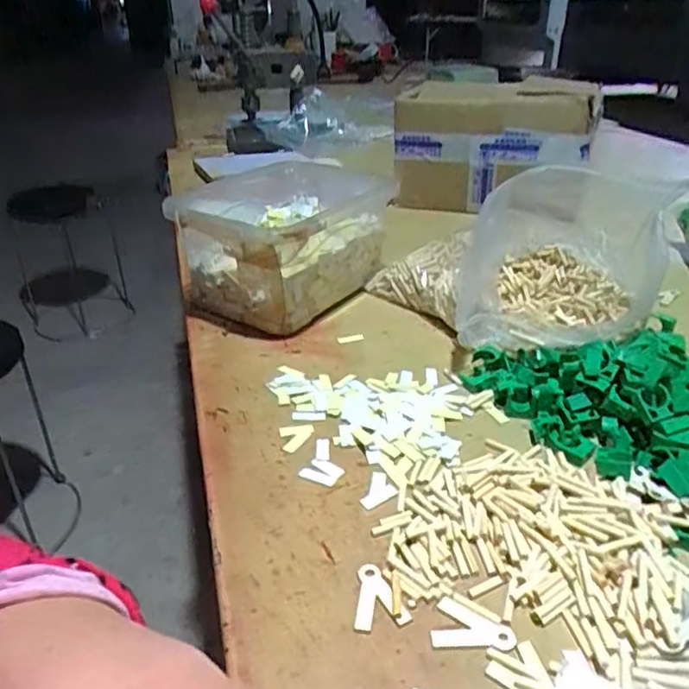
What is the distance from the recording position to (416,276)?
67.5cm

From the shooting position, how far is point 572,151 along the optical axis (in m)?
0.893

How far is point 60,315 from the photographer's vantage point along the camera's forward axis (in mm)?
2040

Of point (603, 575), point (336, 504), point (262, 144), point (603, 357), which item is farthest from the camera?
point (262, 144)

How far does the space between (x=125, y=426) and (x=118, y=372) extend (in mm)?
198

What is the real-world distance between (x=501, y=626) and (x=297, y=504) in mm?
154

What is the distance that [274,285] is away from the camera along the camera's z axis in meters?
0.601

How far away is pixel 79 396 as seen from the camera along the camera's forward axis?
5.459ft

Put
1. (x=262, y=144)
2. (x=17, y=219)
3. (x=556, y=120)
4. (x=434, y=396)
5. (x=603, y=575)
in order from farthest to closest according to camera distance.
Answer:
1. (x=17, y=219)
2. (x=262, y=144)
3. (x=556, y=120)
4. (x=434, y=396)
5. (x=603, y=575)

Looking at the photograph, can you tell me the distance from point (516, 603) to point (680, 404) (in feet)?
0.664

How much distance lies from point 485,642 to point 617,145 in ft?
4.237

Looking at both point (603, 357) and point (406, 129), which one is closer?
point (603, 357)

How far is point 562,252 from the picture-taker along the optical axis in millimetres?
707

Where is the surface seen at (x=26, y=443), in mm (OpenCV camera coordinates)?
(-770, 239, 1480)

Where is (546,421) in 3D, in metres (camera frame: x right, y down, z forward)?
(0.163, 0.063, 0.495)

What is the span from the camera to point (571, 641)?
13.20 inches

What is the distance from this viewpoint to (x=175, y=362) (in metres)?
1.766

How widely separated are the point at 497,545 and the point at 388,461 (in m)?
0.107

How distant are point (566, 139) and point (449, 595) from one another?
73.9 centimetres

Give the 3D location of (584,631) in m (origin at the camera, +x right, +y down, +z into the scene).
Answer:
(0.133, 0.160, 0.340)

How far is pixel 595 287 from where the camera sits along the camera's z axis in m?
0.657

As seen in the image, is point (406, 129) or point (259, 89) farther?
point (259, 89)

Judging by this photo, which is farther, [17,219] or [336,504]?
[17,219]
